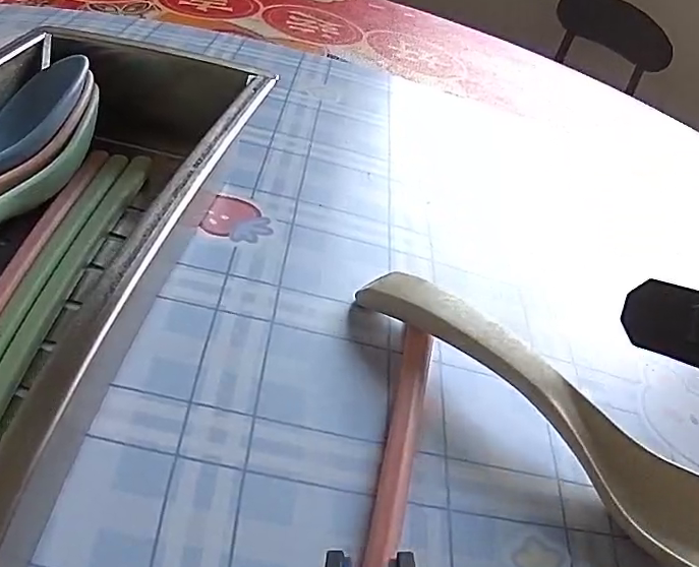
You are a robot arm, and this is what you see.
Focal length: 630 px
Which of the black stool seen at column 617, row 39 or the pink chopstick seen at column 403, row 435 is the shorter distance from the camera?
pink chopstick

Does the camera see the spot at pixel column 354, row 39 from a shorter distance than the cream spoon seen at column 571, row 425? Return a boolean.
false

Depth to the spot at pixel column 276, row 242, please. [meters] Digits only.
0.205

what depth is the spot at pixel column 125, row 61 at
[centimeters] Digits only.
20.5

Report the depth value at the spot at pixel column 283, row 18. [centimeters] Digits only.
39.8

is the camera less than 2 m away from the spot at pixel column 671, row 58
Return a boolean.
true

